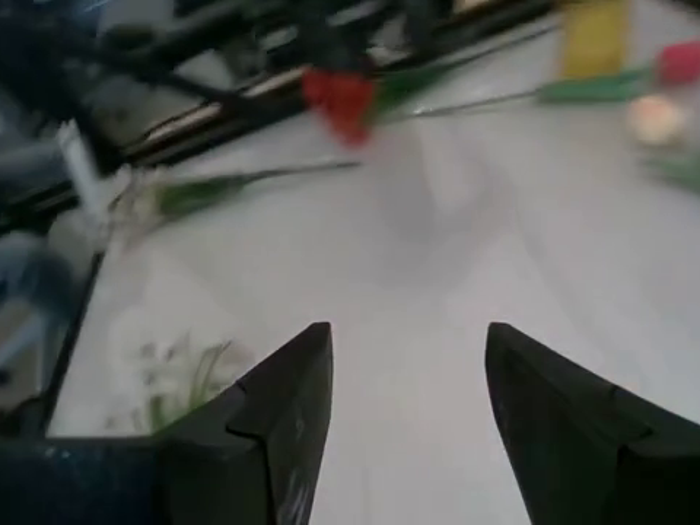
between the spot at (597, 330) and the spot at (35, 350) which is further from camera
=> The spot at (35, 350) sits farther back.
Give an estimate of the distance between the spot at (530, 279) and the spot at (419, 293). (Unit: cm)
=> 8.6 centimeters or so.
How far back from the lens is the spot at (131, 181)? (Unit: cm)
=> Around 62.1 centimeters.
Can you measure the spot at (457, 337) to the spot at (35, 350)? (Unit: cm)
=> 44.8 centimeters
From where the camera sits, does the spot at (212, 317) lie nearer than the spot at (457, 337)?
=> no
